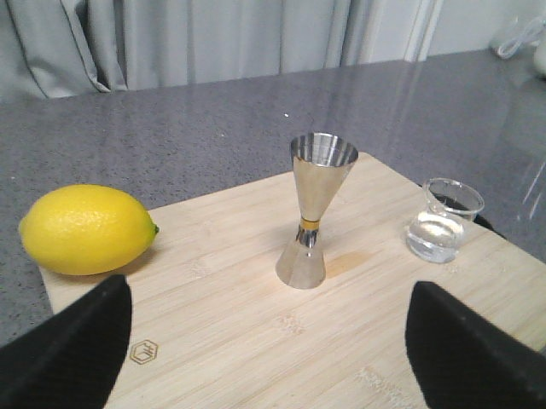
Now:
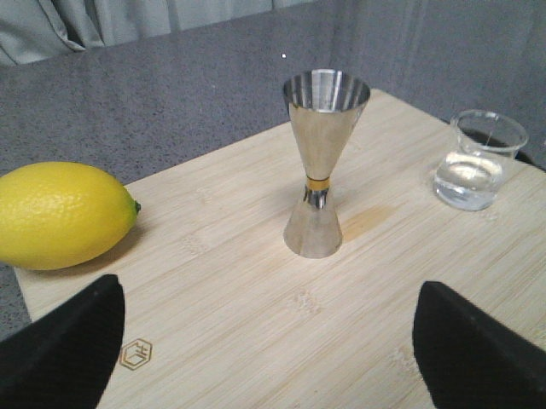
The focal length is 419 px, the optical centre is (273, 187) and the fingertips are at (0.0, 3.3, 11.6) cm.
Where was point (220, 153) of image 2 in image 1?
[225, 194]
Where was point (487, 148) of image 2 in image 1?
[450, 210]
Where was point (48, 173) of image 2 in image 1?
[88, 193]
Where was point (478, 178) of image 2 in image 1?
[443, 236]
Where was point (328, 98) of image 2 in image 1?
[325, 156]
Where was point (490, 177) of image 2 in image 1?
[453, 235]
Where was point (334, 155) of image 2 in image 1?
[326, 202]
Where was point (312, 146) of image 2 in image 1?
[309, 193]
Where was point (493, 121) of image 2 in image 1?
[458, 188]
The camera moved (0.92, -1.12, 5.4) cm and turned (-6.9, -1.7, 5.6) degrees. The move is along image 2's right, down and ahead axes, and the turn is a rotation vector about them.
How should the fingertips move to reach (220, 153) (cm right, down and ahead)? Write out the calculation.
Match in image 1: (225, 194)
Lens distortion: small
Without the rotation = (225, 194) rotated by (6.9, 1.7, -5.6) degrees = (236, 148)
Shift in x = 236 - 220 = 16 px
Pixels from centre = 236 - 273 = -37 px
Depth = (focal length × move right - pixels from centre × move ahead) / shift = (419 × 0.92 - (-37) × 5.4) / 16 = (385.48 - (-199.8)) / 16 = 585.28 / 16 = 36.6 cm
Right of the camera = (x - centre x) × depth / focal length = (220 - 273) × 36.6 / 419 = -4.6 cm
Down from the camera = (y - centre y) × depth / focal length = (153 - 187) × 36.6 / 419 = -3.0 cm
From the fingertips = (right, down, depth) - fingertips = (-4.6, -3.0, 36.6) - (0.0, 3.3, 11.6) = (-4.6, -6.3, 25.0) cm
Between the fingers? no
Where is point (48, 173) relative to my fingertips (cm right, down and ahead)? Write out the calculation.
Match in image 1: (88, 193)
Lens distortion: small
Without the rotation = (88, 193) rotated by (6.9, 1.7, -5.6) degrees = (101, 160)
Shift in x = 101 - 48 = 53 px
Pixels from centre = 101 - 273 = -172 px
Depth = (focal length × move right - pixels from centre × move ahead) / shift = (419 × 0.92 - (-172) × 5.4) / 53 = (385.48 - (-928.8)) / 53 = 1314.28 / 53 = 24.8 cm
Right of the camera ≈ -13.2 cm
Down from the camera ≈ -0.8 cm
From the fingertips = (right, down, depth) - fingertips = (-13.2, -0.8, 24.8) - (0.0, 3.3, 11.6) = (-13.2, -4.1, 13.2) cm
Between the fingers? no
